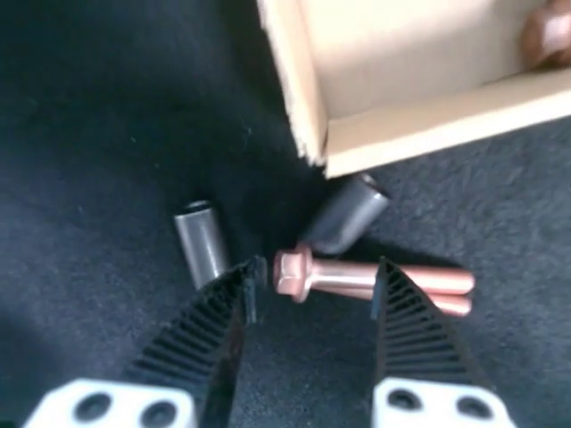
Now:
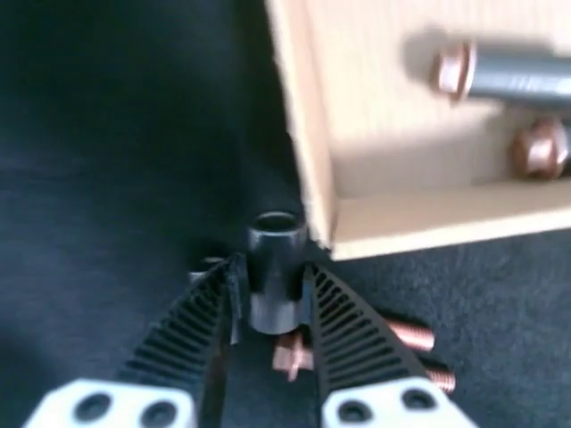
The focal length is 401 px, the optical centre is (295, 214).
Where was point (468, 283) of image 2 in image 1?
[476, 204]
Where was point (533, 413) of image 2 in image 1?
[550, 342]
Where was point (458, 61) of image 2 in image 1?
out of view
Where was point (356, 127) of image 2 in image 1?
[344, 28]
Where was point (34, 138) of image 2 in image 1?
out of view
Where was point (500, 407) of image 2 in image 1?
[515, 338]
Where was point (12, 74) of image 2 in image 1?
out of view
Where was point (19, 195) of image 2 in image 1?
out of view
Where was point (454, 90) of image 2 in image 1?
out of view
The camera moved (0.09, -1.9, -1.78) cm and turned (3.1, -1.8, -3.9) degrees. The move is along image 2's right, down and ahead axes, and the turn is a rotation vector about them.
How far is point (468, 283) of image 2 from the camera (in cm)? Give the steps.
In image 1: (476, 204)
Lens distortion: small
With the camera's turn undone = (476, 204) rotated by (-3.1, 1.8, 3.9) degrees = (491, 239)
Shift in y = 239 − 283 = -44 px
Pixels from centre = 239 − 214 = 25 px
Depth = (focal length × move down − pixels from centre × move ahead) / shift = (401 × (-1.9) − 25 × (-1.78)) / (-44) = (-761.9 − (-44.5)) / (-44) = -717.4 / (-44) = 16.3 cm
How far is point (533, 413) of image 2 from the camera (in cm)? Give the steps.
In image 1: (550, 342)
Lens distortion: small
With the camera's turn undone = (550, 342) rotated by (-3.1, 1.8, 3.9) degrees = (563, 388)
Shift in x = 563 − 533 = 30 px
Pixels from centre = 563 − 295 = 268 px
Depth = (focal length × move right − pixels from centre × move ahead) / shift = (401 × 0.09 − 268 × (-1.78)) / 30 = (36.09 − (-477.04)) / 30 = 513.13 / 30 = 17.1 cm
